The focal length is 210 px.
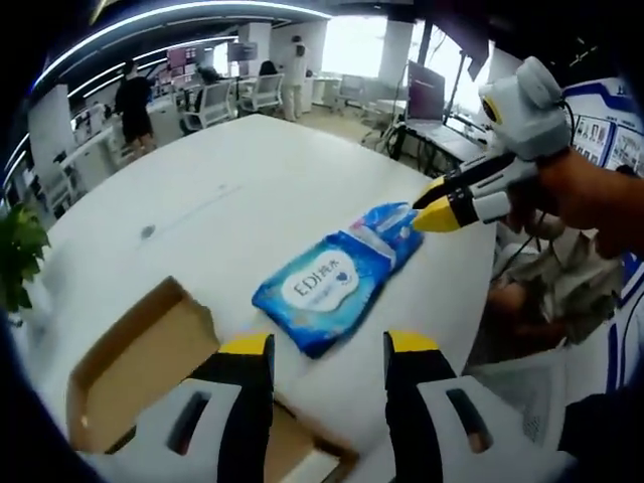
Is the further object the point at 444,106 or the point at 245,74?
the point at 245,74

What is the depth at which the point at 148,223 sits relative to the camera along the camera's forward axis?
35.2 centimetres

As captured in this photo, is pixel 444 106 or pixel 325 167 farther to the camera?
pixel 444 106

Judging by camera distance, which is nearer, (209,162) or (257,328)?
(257,328)

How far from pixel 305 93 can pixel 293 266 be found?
404.2 centimetres

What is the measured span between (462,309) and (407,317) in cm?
11.2

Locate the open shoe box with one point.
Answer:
(141, 368)

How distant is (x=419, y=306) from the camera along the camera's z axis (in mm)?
299

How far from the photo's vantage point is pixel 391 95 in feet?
10.937

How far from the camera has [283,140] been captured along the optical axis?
0.682 metres

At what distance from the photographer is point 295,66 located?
2474 millimetres

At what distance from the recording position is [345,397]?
203 mm

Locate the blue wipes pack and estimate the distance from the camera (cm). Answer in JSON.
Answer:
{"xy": [336, 284], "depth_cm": 27.1}

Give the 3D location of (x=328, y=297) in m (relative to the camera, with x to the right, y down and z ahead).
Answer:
(-0.002, 0.071, 0.257)

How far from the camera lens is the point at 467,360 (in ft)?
0.780

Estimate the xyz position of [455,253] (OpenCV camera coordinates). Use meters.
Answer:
(0.260, 0.027, 0.387)

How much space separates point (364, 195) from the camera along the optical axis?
48.2cm

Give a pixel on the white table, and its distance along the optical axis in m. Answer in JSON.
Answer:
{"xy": [231, 191], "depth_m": 0.448}

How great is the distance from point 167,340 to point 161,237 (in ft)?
0.744

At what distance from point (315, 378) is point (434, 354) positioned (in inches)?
7.87
